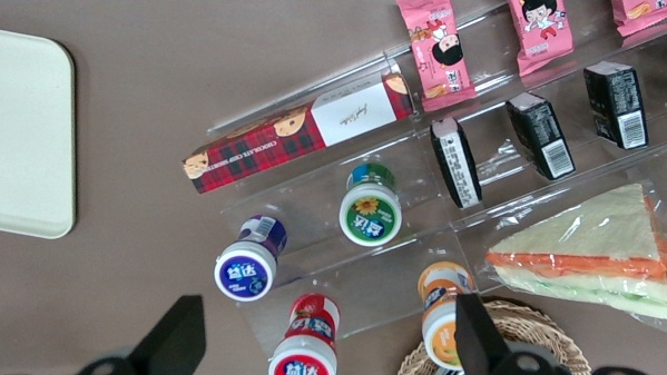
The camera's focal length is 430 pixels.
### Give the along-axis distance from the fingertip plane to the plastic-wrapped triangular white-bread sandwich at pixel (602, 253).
Approximately 16.0 centimetres.

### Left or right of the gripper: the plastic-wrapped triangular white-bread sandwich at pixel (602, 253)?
Confirmed: right.

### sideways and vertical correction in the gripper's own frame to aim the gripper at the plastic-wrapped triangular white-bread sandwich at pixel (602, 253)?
You'd move 18.9 centimetres to the right and 4.4 centimetres down.

